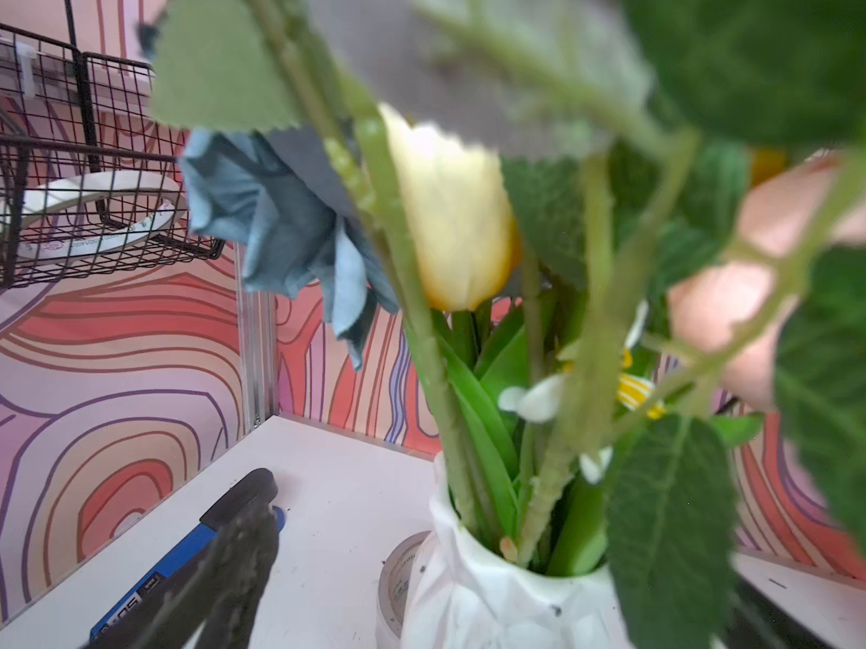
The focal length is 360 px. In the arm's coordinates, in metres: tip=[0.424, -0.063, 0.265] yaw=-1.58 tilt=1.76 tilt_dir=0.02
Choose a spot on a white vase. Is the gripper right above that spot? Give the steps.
White vase: pixel (477, 602)
Going straight down, the gripper lands at: (449, 524)
Gap right in the image ≈ 0.014 m
Gap up in the image ≈ 0.005 m (as if seen from straight overhead; perspective puts the point's pixel below the landing spot)
Image right, in the arm's axes = (cos(yaw), sin(yaw)) = (cos(-1.58), sin(-1.58)) = (-0.009, -1.000)
Image up, in the arm's axes = (-sin(yaw), cos(yaw)) = (1.000, -0.009)
Move = gap right × image right + gap up × image up = 0.014 × (-0.009, -1.000) + 0.005 × (1.000, -0.009) = (0.005, -0.014) m
Target = tip + move = (0.424, -0.063) + (0.005, -0.014) = (0.429, -0.077) m
Length of the move = √(0.005² + (-0.014)²) = 0.015 m
Lined up (within 0.02 m)? 0.015 < 0.02, so yes
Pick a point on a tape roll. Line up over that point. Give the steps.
Tape roll: pixel (64, 193)
Going straight down, the gripper lands at: (449, 524)
Gap right in the image ≈ -0.194 m
Gap up in the image ≈ 0.104 m
Image right, in the arm's axes = (cos(yaw), sin(yaw)) = (cos(-1.58), sin(-1.58)) = (-0.009, -1.000)
Image up, in the arm's axes = (-sin(yaw), cos(yaw)) = (1.000, -0.009)
Move = gap right × image right + gap up × image up = -0.194 × (-0.009, -1.000) + 0.104 × (1.000, -0.009) = (0.106, 0.193) m
Target = tip + move = (0.424, -0.063) + (0.106, 0.193) = (0.530, 0.130) m
Length of the move = √(0.106² + 0.193²) = 0.220 m
Lined up already (within 0.02 m)? 0.220 ≥ 0.02, so no
